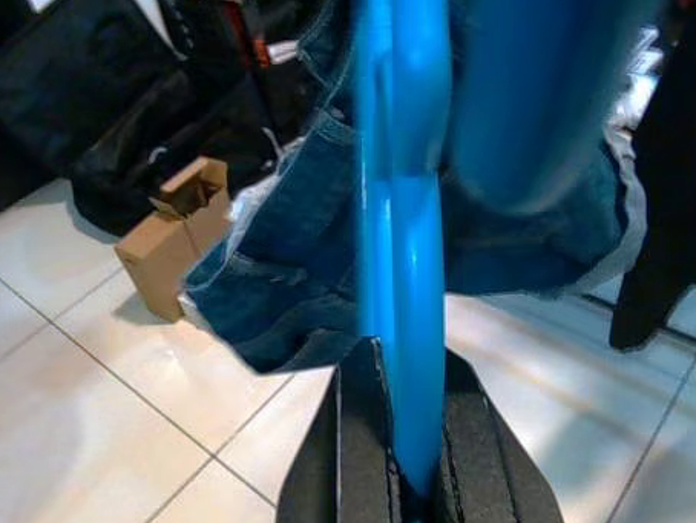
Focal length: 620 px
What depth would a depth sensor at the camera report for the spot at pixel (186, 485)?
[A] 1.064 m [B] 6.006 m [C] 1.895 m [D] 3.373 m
A
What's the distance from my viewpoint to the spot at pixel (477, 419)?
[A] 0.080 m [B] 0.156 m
A
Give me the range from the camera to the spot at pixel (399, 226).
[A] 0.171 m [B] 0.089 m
B
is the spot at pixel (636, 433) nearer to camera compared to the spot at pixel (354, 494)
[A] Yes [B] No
B
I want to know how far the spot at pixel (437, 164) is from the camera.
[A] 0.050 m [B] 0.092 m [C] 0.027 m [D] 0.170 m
B
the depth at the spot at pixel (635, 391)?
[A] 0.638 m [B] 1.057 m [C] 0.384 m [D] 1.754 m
B
